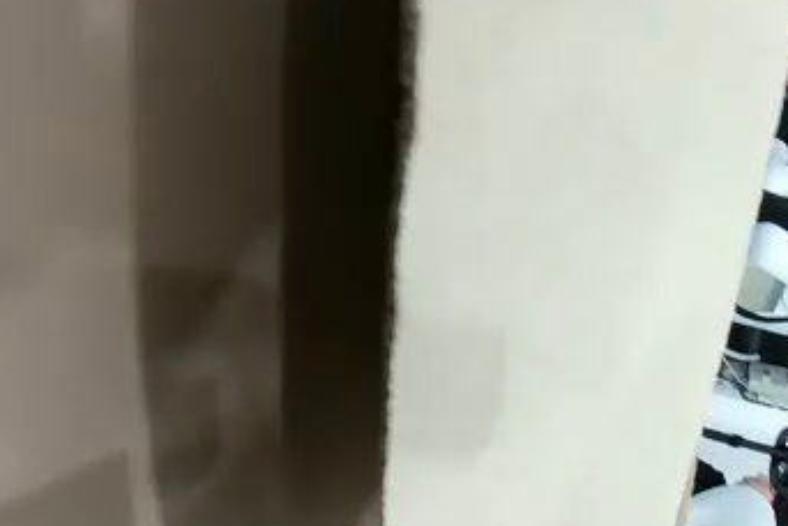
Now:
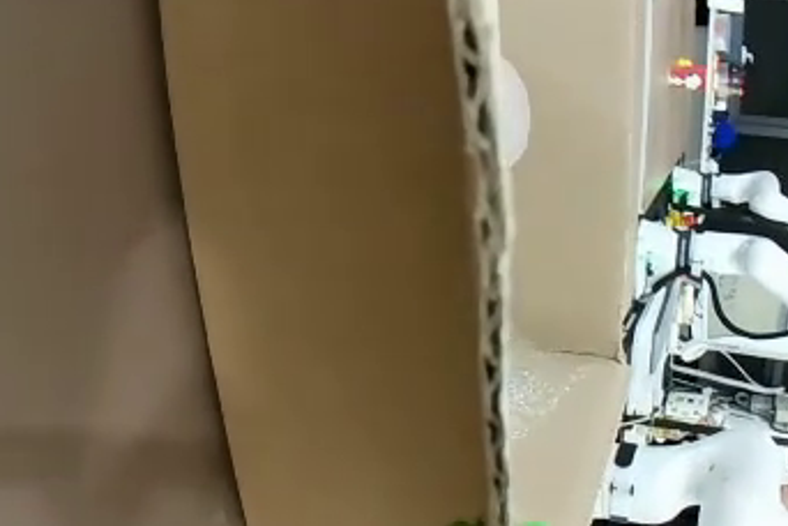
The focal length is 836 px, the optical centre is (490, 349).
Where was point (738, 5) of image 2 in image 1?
out of view
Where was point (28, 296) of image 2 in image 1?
out of view
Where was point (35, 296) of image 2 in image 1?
out of view
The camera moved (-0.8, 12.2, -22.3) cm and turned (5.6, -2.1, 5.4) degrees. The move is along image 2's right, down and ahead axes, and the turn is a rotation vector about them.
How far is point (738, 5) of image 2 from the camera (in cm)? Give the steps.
In image 1: out of view, so can't triangulate
Depth ~ 443.5 cm
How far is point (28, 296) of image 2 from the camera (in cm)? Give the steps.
In image 1: out of view, so can't triangulate
Depth ~ 18.3 cm
